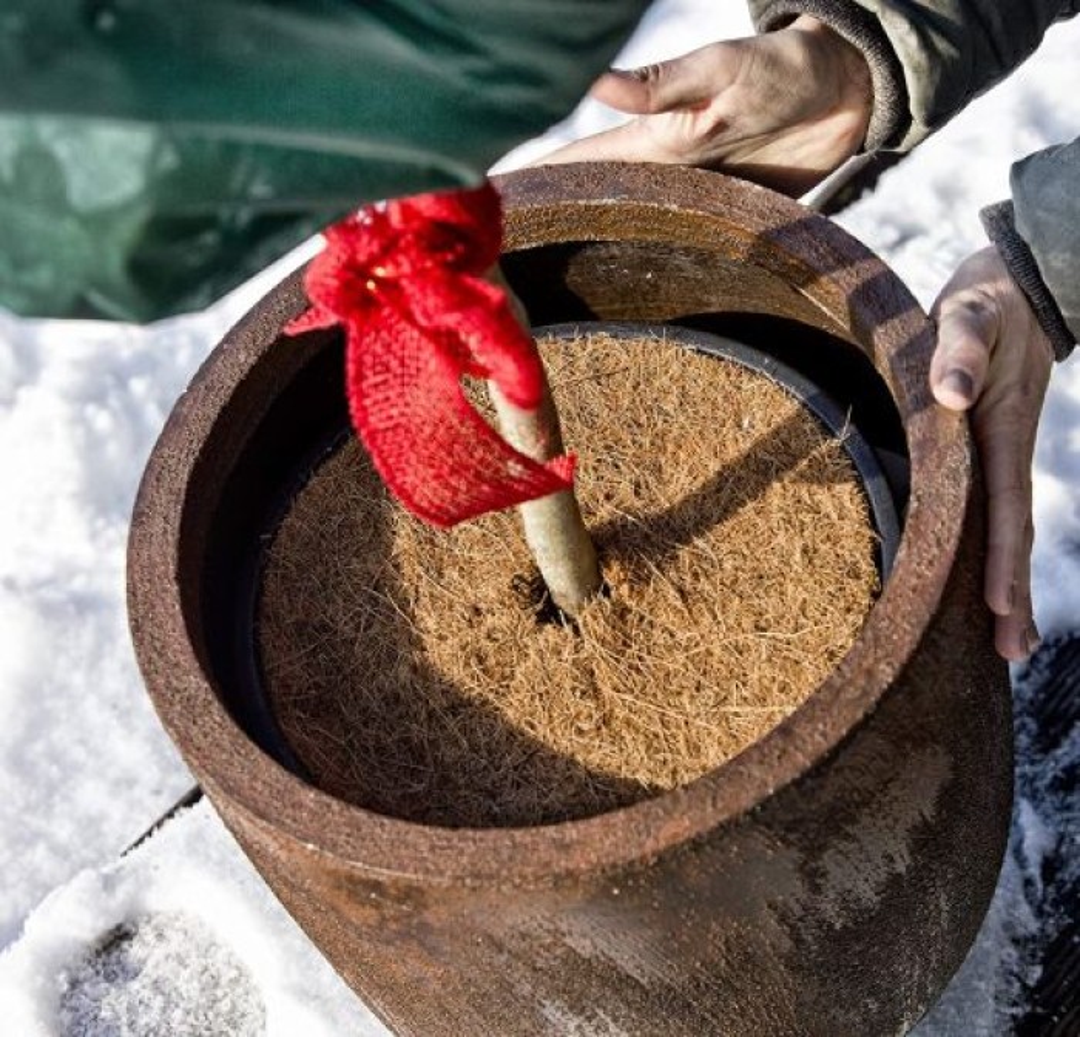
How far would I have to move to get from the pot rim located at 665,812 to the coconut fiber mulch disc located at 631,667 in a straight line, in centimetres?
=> Looks like 14.9 centimetres.
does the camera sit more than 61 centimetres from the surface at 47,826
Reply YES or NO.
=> YES
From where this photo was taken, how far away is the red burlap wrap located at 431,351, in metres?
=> 0.919 metres from the camera.
